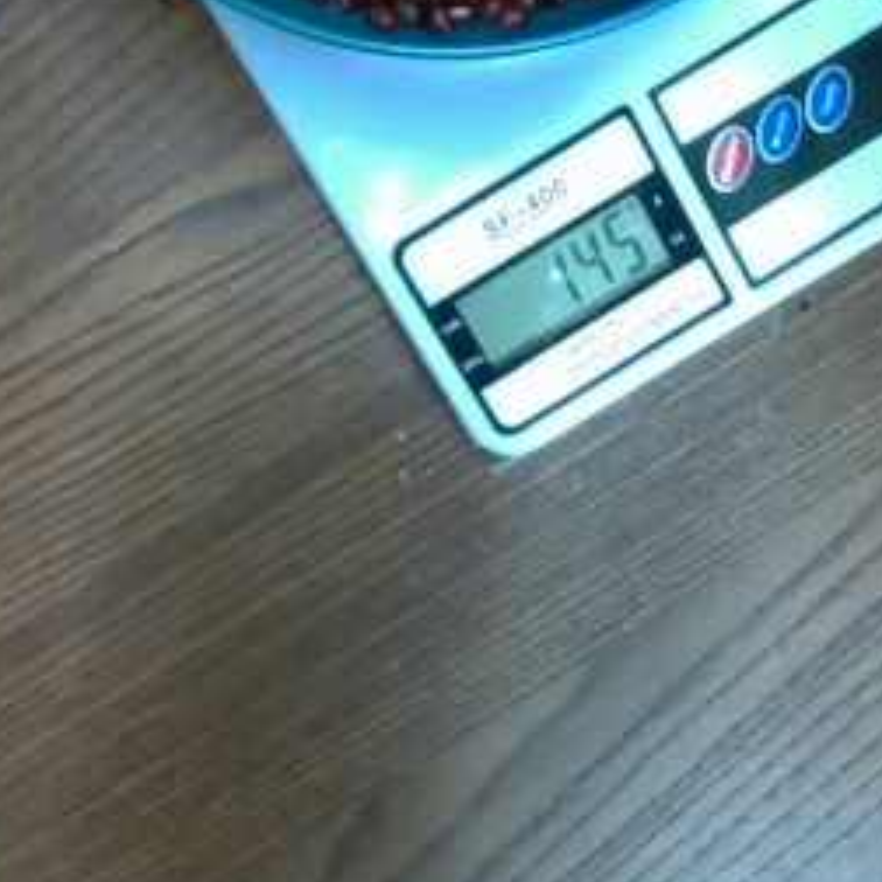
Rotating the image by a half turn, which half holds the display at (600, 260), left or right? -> left
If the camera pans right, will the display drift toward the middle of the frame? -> yes
